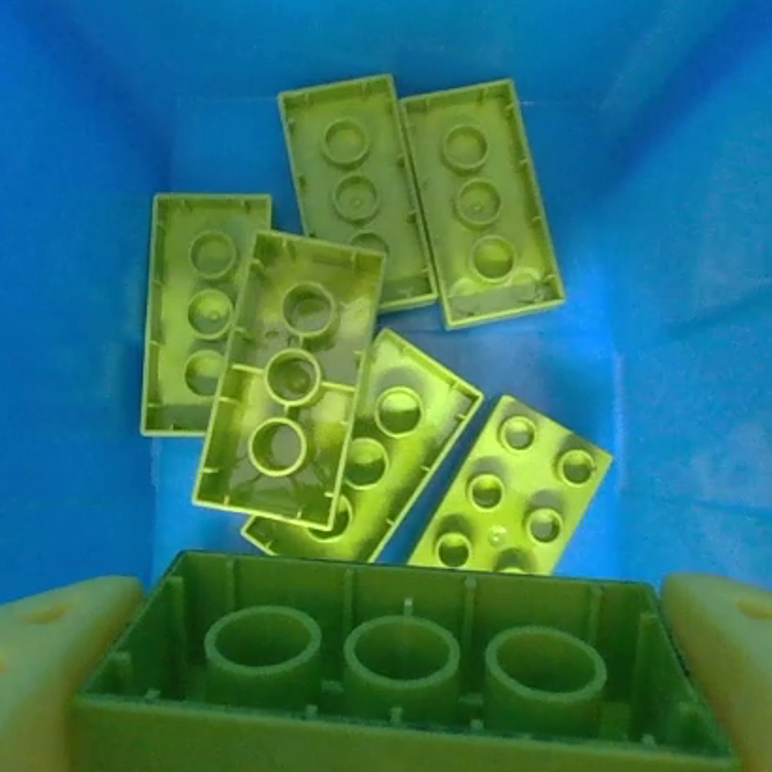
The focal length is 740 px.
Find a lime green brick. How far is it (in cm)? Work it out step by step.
Position in the image: (403, 643)
Opposite edges: (98, 668), (682, 668)
Size in the image = 682 - 98 = 584 px
Real size ≈ 6.3 cm
Depth = focal length * real size / size in the image = 740 * 6.3 / 584 = 8.0 cm
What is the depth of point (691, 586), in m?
0.084
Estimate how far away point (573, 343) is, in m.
0.205
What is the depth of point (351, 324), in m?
0.184
